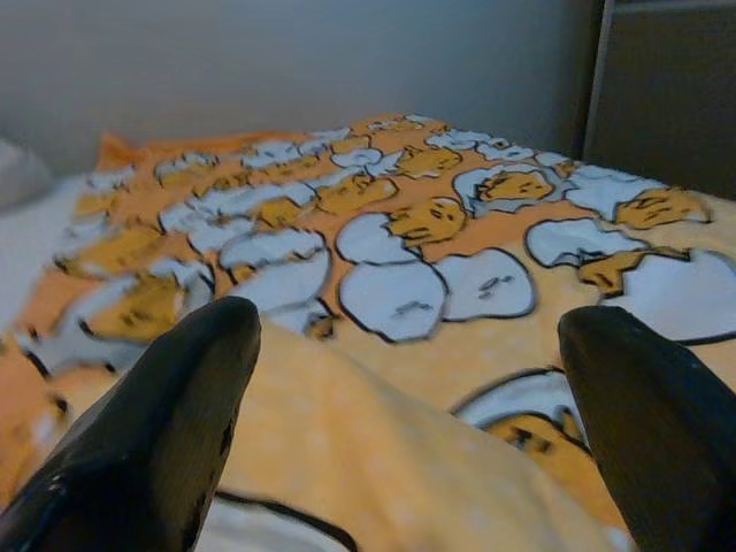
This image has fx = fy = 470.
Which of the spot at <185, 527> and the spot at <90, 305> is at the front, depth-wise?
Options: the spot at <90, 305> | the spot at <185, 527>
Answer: the spot at <185, 527>
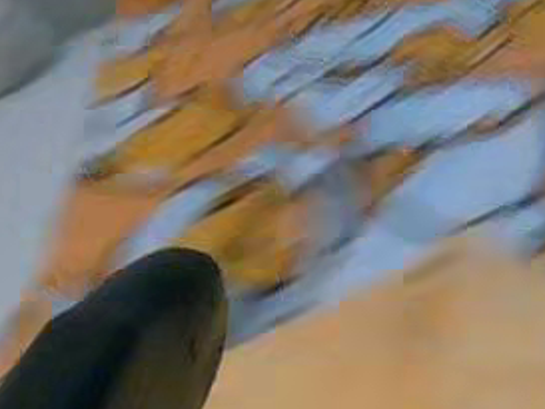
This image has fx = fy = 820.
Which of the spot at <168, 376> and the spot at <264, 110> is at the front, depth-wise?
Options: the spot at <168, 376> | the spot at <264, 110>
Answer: the spot at <168, 376>
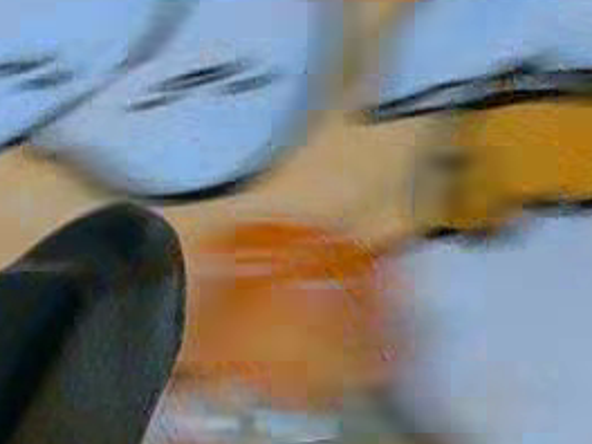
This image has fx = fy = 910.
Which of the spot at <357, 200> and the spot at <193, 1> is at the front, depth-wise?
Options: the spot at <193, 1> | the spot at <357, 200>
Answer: the spot at <357, 200>
